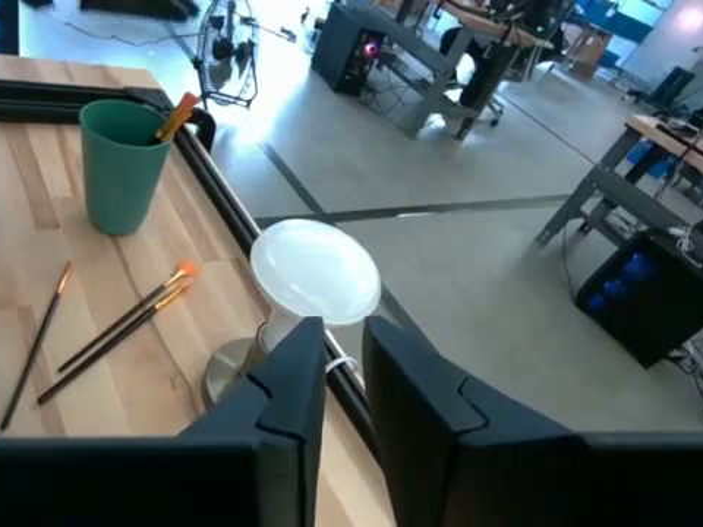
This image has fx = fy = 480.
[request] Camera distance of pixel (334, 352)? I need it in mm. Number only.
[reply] 478
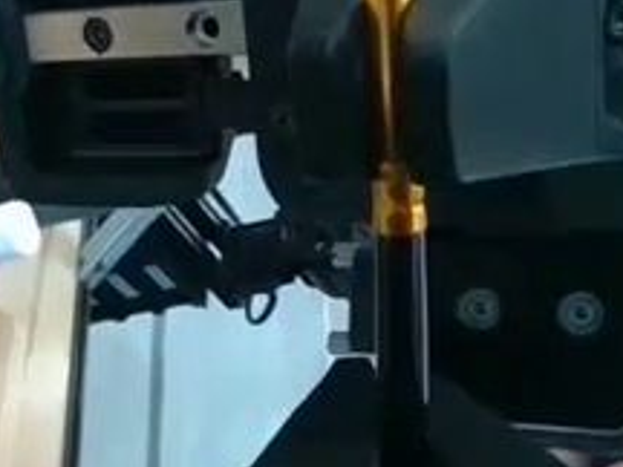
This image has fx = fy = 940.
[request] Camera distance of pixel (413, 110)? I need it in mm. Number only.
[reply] 68
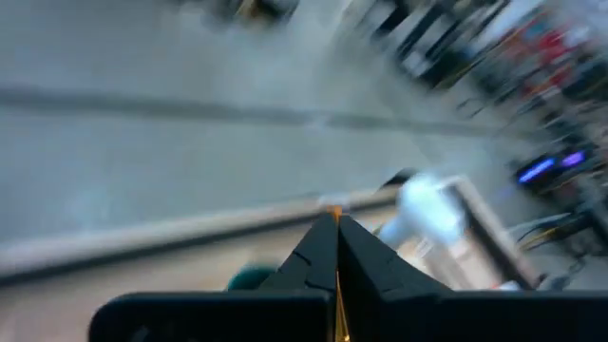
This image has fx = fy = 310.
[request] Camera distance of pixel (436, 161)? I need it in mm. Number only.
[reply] 2925
